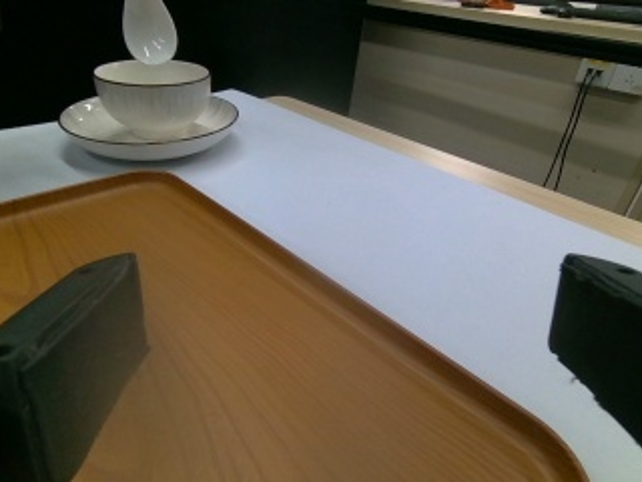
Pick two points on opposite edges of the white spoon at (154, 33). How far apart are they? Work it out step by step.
Actual size ≈ 5.2 cm
Opposite edges: (123, 33), (175, 33)
Apparent size = 175 − 123 = 52 px
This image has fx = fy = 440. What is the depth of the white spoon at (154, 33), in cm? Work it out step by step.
Depth = focal length × actual size / apparent size = 440 × 5.2 / 52 = 44.0 cm
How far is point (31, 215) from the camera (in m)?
0.326
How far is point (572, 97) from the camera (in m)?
1.217
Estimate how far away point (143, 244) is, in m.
0.303
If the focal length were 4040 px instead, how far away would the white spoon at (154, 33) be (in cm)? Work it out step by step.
Depth = focal length × actual size / apparent size = 4040 × 5.2 / 52 = 404.0 cm
